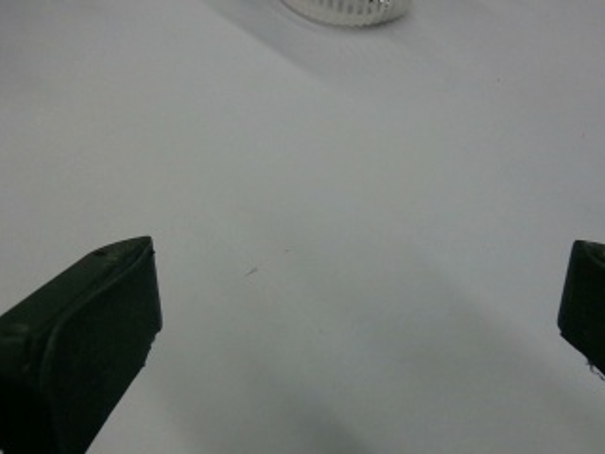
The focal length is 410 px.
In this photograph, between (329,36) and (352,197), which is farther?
(329,36)

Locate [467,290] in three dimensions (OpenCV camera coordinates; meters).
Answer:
(0.076, 0.029, 0.186)

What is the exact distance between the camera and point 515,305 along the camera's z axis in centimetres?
18.1

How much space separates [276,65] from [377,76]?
69 mm

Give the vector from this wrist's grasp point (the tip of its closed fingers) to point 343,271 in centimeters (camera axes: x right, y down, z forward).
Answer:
(0.5, 1.4, 8.0)

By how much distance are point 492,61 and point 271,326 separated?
0.805 ft

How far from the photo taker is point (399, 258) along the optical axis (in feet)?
0.64

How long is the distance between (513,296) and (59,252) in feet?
0.70

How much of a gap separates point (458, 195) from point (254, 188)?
0.359 feet

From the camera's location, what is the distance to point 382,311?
180mm

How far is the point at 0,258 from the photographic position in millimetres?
196

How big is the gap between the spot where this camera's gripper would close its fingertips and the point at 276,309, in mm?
80

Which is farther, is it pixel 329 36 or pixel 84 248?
pixel 329 36

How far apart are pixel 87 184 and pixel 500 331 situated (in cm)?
21.6

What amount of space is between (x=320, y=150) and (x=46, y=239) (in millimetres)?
146

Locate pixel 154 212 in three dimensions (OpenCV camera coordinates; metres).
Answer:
(-0.074, -0.007, 0.211)

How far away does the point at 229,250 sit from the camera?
0.20 metres

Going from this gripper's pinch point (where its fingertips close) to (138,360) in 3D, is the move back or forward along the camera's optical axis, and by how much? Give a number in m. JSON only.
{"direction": "back", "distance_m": 0.039}

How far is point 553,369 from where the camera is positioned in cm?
16.5

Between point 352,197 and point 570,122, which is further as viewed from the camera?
point 570,122

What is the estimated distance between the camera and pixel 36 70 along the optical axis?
0.28 meters

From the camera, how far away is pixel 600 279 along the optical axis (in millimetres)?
79

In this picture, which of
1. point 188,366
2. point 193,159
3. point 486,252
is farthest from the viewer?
point 193,159

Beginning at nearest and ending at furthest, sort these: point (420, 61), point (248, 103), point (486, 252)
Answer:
point (486, 252) < point (248, 103) < point (420, 61)

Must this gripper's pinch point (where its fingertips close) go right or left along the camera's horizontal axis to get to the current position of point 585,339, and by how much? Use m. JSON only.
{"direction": "right", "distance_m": 0.045}

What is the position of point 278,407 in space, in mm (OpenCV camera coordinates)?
(-9, 69, 158)

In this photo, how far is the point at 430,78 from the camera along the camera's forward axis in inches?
10.78
